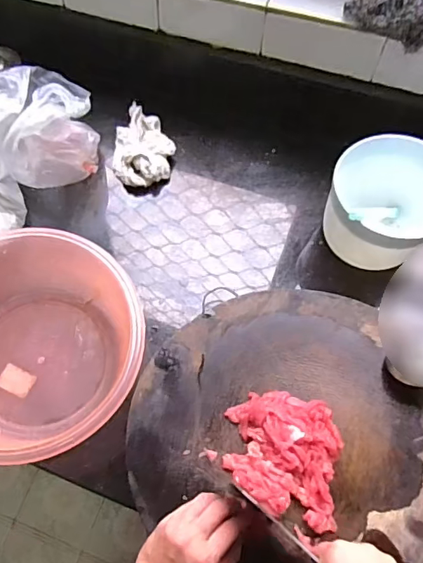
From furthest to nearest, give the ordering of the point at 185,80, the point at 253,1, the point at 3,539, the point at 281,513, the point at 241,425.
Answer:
1. the point at 3,539
2. the point at 185,80
3. the point at 253,1
4. the point at 241,425
5. the point at 281,513

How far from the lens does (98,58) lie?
30.36 inches

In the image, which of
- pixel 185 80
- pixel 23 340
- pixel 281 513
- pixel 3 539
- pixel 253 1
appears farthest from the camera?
pixel 3 539

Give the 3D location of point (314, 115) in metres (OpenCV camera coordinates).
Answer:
(0.139, -0.228, 0.727)

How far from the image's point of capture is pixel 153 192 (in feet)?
2.406

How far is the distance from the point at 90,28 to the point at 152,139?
0.195m

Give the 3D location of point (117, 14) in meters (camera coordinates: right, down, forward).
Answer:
(-0.140, -0.380, 0.736)

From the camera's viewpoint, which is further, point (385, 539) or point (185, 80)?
point (185, 80)

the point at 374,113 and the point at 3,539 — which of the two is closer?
the point at 374,113

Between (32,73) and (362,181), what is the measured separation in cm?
47.9

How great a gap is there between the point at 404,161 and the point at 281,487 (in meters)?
0.418

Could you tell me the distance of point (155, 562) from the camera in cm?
41.4

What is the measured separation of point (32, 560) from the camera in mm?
1141

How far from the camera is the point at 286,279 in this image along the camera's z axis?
658 millimetres

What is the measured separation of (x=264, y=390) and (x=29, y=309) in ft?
1.044

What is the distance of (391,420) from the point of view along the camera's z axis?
52.7cm

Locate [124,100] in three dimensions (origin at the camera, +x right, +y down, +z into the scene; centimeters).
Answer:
(-14.1, -27.9, 78.5)

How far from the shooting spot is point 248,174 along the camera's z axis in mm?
739

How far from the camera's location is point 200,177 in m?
0.741

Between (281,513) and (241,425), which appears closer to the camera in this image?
(281,513)

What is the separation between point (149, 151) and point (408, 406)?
47.9 centimetres

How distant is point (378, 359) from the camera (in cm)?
56.0

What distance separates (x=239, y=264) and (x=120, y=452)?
0.979 ft
